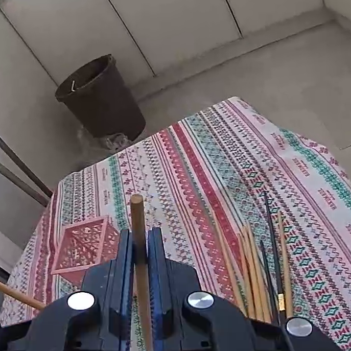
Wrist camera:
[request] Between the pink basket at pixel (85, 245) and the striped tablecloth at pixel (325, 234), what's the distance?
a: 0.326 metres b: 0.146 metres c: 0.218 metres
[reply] a
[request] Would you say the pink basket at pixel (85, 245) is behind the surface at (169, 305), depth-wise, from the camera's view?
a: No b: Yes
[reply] b
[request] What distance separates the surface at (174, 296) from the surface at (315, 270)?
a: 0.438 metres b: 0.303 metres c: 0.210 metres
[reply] b
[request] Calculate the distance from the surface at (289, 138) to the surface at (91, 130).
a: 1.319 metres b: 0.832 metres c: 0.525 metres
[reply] b
